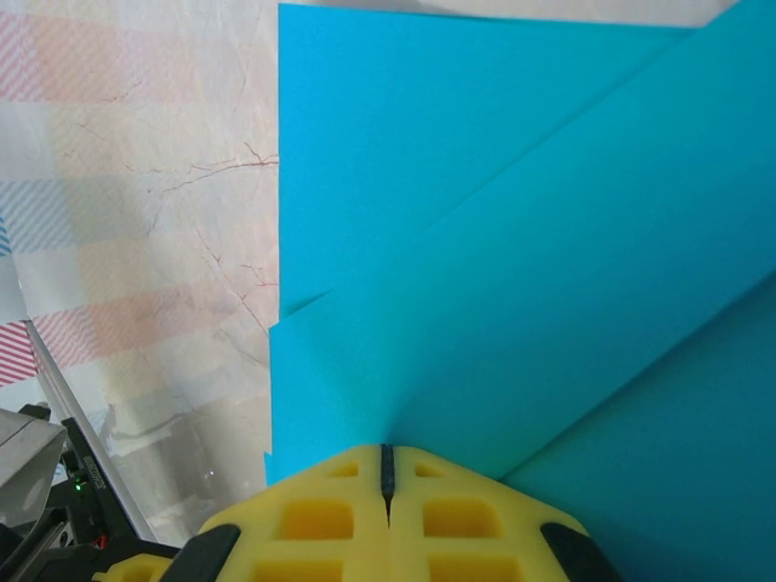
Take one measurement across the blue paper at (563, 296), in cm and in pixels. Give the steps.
Actual size: about 2.9 cm
Edge pixels: (486, 186), (623, 382)
Size in the image = sqrt((623 - 486)^2 + (382 - 186)^2) = 239 px
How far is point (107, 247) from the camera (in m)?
0.22
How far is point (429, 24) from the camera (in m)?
0.07
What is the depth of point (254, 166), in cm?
10.8
